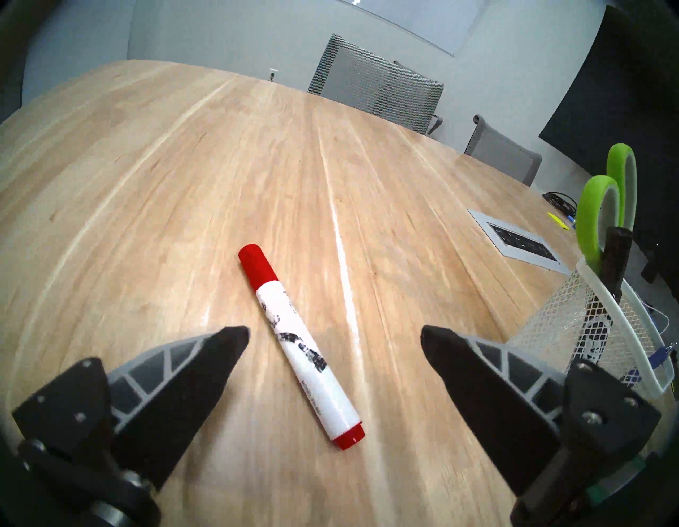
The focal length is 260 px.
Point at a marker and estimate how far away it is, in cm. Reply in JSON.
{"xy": [335, 412], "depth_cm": 11.9}
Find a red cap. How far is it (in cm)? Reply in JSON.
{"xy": [258, 270], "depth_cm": 16.5}
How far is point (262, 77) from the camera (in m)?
2.000
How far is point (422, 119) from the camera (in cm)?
91.2
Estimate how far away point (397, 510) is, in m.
0.107
